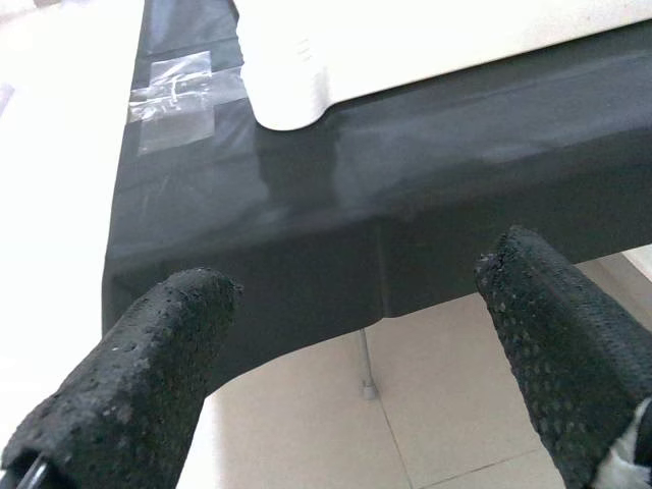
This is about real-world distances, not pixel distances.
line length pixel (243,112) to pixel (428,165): 13.8 cm
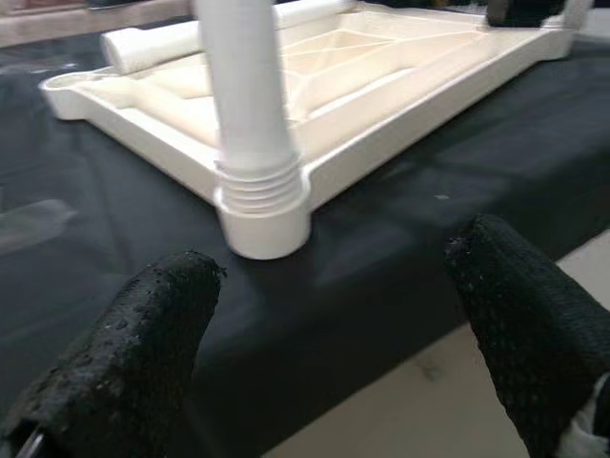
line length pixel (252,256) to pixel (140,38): 32.1 cm
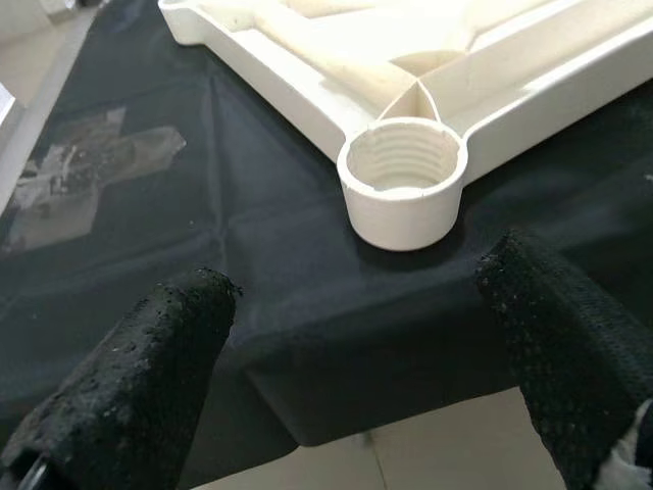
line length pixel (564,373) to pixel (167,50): 44.1 cm
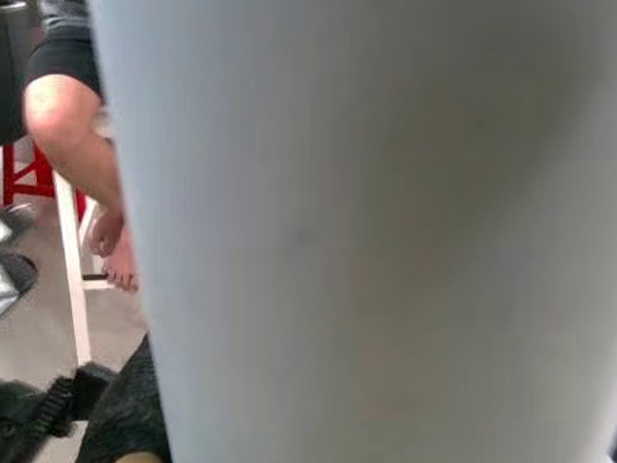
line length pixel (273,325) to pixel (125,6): 3.4 cm
